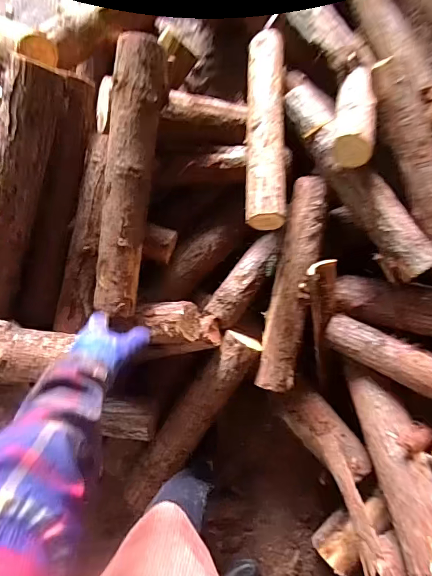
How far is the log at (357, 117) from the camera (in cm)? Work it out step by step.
Opposite edges: (357, 66), (353, 169)
True size ≈ 22.3 cm
Apparent size = √((357 − 353)² + (169 − 66)²) = 103 px
Focal length ≈ 420 px
Distance = focal length × true size / apparent size = 420 × 22.3 / 103 = 90.9 cm
